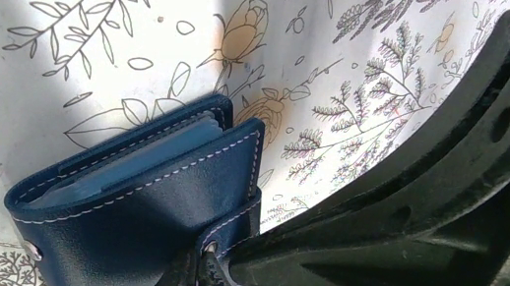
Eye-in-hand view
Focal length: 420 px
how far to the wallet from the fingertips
The gap is 1.5 in.
